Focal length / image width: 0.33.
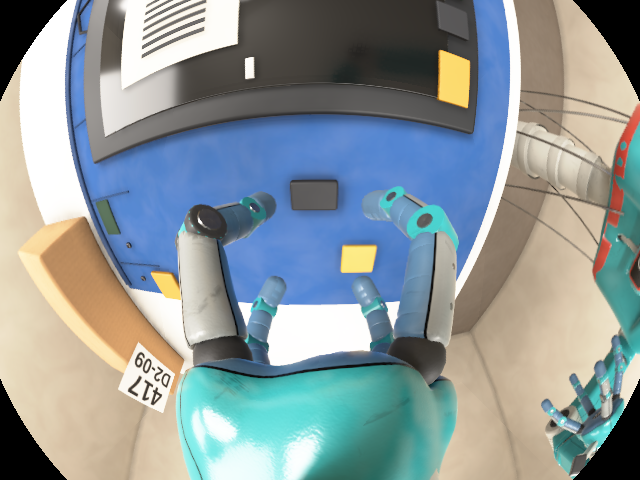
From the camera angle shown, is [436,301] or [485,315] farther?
[485,315]

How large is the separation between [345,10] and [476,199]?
0.24 metres

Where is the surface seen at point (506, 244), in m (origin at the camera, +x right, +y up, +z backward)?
(1.431, -0.035, -1.165)

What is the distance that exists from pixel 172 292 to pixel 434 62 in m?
0.44

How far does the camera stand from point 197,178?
0.613 feet

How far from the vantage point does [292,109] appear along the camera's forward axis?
0.484ft

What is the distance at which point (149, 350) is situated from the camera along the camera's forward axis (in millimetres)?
340

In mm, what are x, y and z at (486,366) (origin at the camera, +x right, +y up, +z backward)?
(1749, -1329, -1426)

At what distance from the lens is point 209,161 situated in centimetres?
17.8

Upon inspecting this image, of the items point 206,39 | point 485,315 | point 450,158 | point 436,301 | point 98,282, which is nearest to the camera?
point 436,301

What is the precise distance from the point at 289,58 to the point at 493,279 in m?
2.04

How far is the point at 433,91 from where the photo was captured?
13.0 cm

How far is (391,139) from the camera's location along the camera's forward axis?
0.557 feet

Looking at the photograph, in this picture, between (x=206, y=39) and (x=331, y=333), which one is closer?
(x=206, y=39)

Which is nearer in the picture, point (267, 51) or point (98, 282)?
point (267, 51)

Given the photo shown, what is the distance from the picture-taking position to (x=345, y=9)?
9.3 cm

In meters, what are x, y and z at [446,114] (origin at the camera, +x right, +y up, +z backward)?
(0.115, 0.114, -0.143)

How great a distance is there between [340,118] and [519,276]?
2072 millimetres

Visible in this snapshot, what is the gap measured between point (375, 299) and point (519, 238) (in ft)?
6.06

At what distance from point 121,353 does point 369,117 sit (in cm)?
57.9

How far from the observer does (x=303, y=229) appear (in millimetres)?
223

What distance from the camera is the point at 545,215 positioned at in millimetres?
937

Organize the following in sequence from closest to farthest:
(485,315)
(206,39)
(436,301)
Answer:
1. (436,301)
2. (206,39)
3. (485,315)
